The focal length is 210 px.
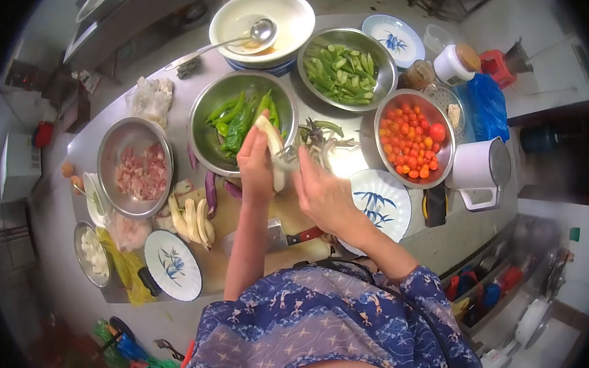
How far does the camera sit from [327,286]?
0.939 feet

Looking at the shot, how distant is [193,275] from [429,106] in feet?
3.02

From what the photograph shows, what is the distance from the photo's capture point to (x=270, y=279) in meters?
0.34

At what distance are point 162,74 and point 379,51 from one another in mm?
735

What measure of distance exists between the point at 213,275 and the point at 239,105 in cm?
51.5

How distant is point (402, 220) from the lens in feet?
1.73

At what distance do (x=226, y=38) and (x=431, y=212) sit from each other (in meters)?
0.80

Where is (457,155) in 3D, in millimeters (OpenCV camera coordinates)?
(484, -89, 478)

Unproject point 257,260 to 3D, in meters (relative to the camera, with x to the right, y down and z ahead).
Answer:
(-0.072, 0.145, 0.378)

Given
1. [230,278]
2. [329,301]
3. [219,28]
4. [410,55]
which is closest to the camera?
[329,301]

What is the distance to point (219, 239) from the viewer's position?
0.56m

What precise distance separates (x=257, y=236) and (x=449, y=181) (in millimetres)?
601

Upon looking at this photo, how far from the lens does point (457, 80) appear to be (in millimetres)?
492

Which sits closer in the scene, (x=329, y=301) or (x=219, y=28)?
(x=329, y=301)

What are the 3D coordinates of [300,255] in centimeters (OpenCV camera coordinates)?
(1.5, 18.8, 52.8)

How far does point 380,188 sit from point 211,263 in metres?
0.54

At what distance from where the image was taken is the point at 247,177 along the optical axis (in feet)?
1.12

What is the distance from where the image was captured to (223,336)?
0.20 metres

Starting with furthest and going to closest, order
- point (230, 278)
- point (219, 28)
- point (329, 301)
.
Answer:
point (219, 28) → point (230, 278) → point (329, 301)

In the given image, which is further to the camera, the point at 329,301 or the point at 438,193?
the point at 438,193

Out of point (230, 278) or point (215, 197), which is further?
point (215, 197)

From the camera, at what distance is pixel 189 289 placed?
1.691ft

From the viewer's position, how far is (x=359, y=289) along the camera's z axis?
0.28 meters
